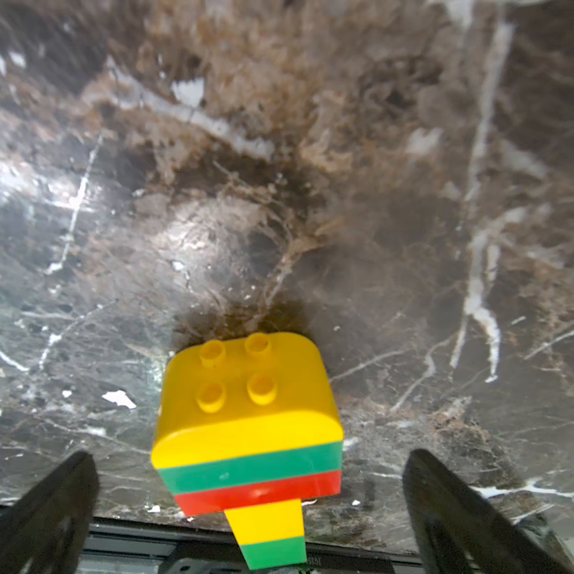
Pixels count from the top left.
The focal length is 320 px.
> Need the yellow brick near (221,421)'s length. I need it in cm. Answer in JSON.
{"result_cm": 5.5}
> Okay, the small green square brick near (279,553) versus the green oblong brick near (317,459): which one's closer to the camera? Answer in JSON.
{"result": "green oblong brick"}
